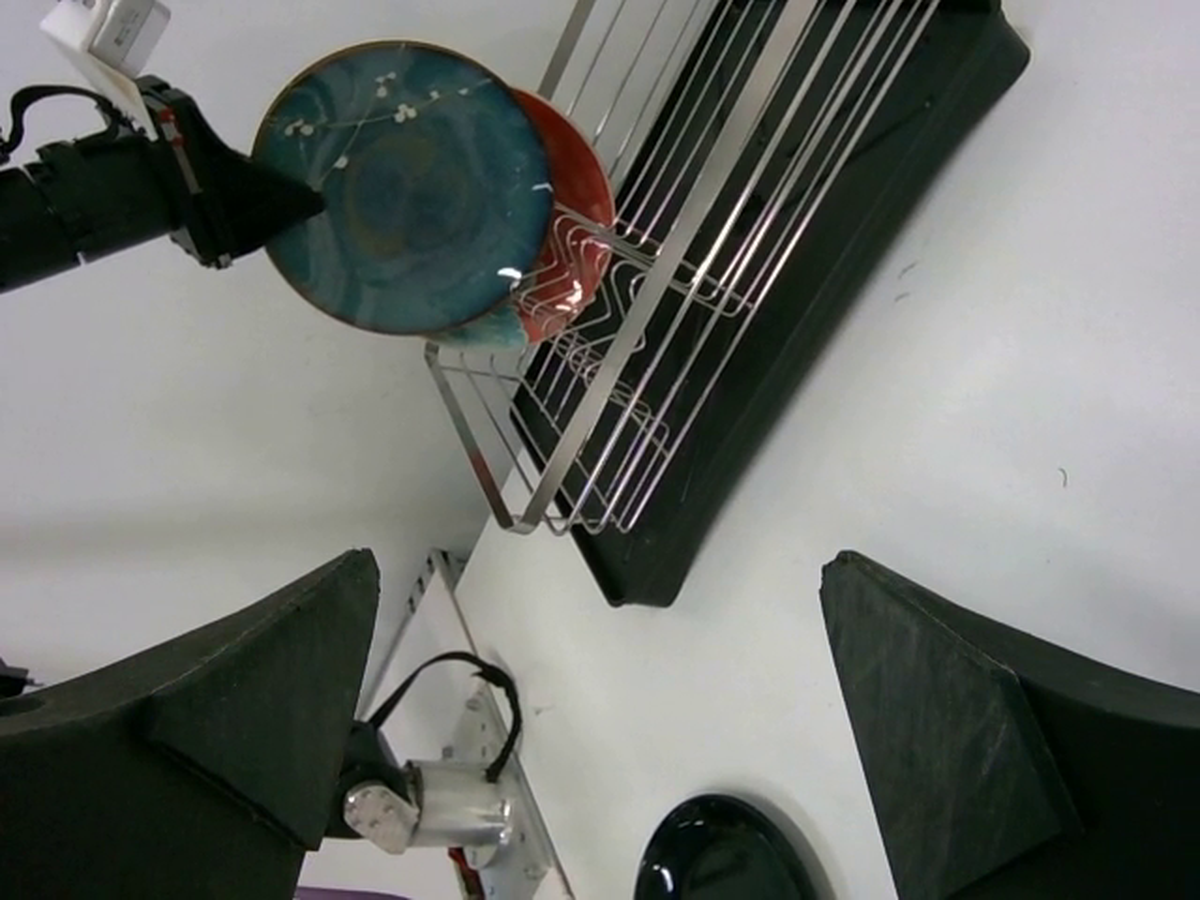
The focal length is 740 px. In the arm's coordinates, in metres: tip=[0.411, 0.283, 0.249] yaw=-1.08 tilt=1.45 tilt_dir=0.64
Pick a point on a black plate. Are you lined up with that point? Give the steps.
Black plate: at (715, 852)
Where the gripper would land if it went straight down: (1135, 706)
Offset right in the image ≈ -0.233 m
Offset up in the image ≈ -0.042 m
Image right, in the arm's axes = (cos(yaw), sin(yaw)) = (cos(-1.08), sin(-1.08)) = (0.471, -0.882)
Image up, in the arm's axes = (-sin(yaw), cos(yaw)) = (0.882, 0.471)
Move = offset right × image right + offset up × image up = -0.233 × (0.471, -0.882) + (-0.042) × (0.882, 0.471) = (-0.147, 0.186) m
Goal = tip + move = (0.411, 0.283) + (-0.147, 0.186) = (0.264, 0.469) m
Distance to move = √((-0.147)² + 0.186²) = 0.237 m
Lined up (within 0.02 m)? 0.237 ≥ 0.02, so no
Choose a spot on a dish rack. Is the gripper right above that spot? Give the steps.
Dish rack: at (743, 107)
Where the gripper would land if it went straight down: (1135, 706)
Offset right in the image ≈ -0.026 m
Offset up in the image ≈ 0.269 m
Image right, in the arm's axes = (cos(yaw), sin(yaw)) = (cos(-1.08), sin(-1.08)) = (0.471, -0.882)
Image up, in the arm's axes = (-sin(yaw), cos(yaw)) = (0.882, 0.471)
Move = offset right × image right + offset up × image up = -0.026 × (0.471, -0.882) + 0.269 × (0.882, 0.471) = (0.225, 0.150) m
Goal = tip + move = (0.411, 0.283) + (0.225, 0.150) = (0.636, 0.433) m
Distance to move = √(0.225² + 0.150²) = 0.270 m
Lined up (within 0.02 m)? 0.270 ≥ 0.02, so no
